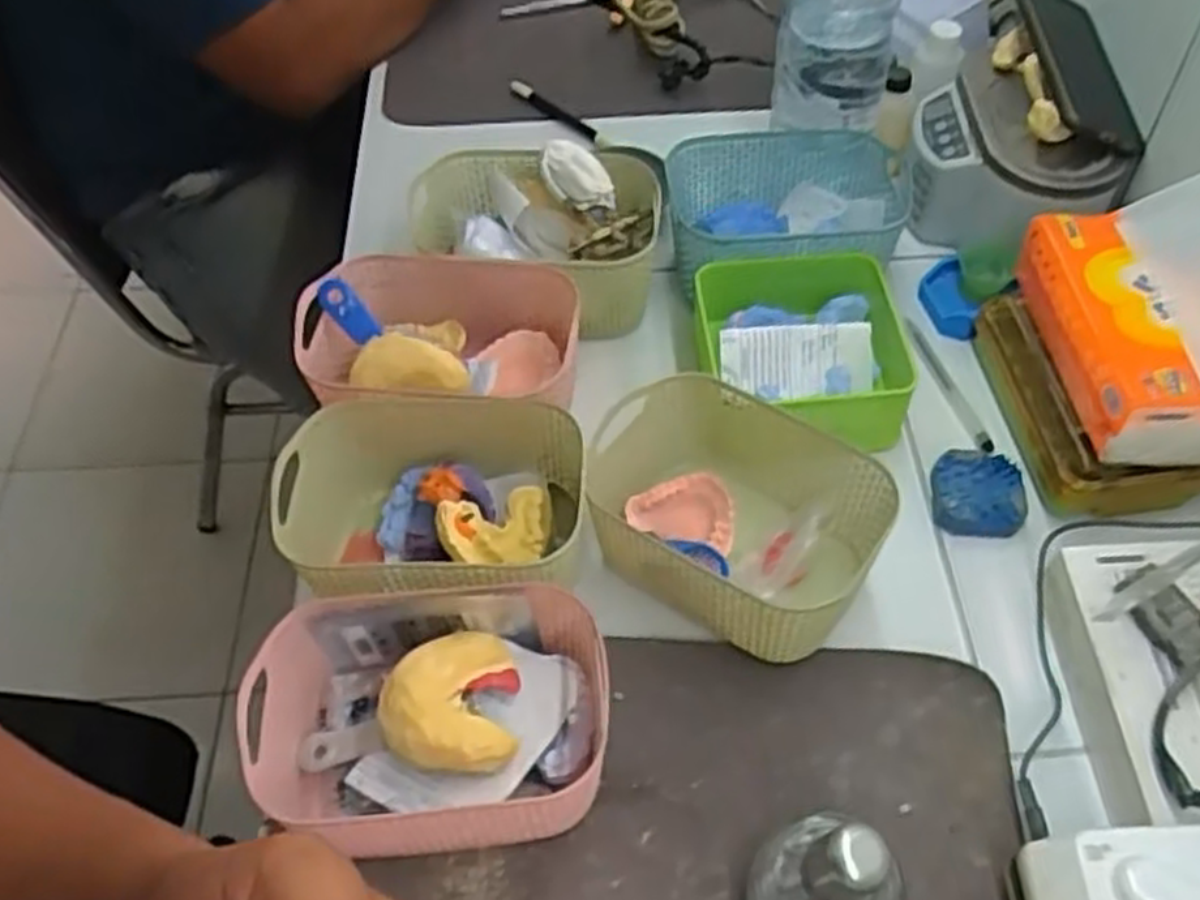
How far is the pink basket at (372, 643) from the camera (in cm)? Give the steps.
Edges: (236, 720), (610, 720)
True size ≈ 19.4 cm
Size in the image = 610 − 236 = 374 px
Focal length ≈ 1030 px
Depth = focal length × true size ÷ size in the image = 1030 × 19.4 ÷ 374 = 53.4 cm
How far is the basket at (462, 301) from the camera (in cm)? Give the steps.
Edges: (292, 327), (579, 332)
True size ≈ 19.0 cm
Size in the image = √((579 − 292)² + (332 − 327)²) = 287 px
Depth = focal length × true size ÷ size in the image = 1030 × 19.0 ÷ 287 = 68.2 cm
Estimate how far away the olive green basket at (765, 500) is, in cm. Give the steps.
Edges: (592, 440), (865, 581)
True size ≈ 18.5 cm
Size in the image = √((865 − 592)² + (581 − 440)²) = 307 px
Depth = focal length × true size ÷ size in the image = 1030 × 18.5 ÷ 307 = 62.1 cm
